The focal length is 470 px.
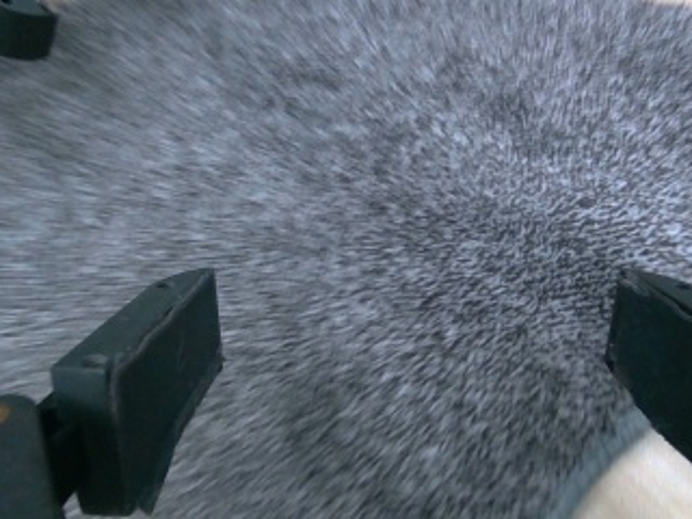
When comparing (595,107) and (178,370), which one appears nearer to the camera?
(178,370)

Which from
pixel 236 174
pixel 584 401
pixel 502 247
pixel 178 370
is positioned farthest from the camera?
pixel 236 174

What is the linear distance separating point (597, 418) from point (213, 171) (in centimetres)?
14.2

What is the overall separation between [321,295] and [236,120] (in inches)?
3.11

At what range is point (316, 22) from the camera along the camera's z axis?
0.641ft

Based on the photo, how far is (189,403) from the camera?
8.1 cm

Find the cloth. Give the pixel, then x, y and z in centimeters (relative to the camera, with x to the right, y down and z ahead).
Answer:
(401, 163), at (1.9, -3.3, 15.9)

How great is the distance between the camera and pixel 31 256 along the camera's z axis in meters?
0.162

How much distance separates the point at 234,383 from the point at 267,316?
0.021m

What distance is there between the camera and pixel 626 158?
14.8 cm

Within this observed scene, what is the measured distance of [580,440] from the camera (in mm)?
115

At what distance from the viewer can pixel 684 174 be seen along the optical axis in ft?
0.470

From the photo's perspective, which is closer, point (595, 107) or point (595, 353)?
point (595, 353)

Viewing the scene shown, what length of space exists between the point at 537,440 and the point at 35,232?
0.171 m

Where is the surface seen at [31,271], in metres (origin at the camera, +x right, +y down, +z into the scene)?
(-0.103, 0.004, 0.159)

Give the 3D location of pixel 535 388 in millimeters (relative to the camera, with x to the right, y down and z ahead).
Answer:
(50, 34, 122)

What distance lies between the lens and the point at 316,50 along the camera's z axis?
0.616 ft

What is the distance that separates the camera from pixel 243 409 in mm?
130
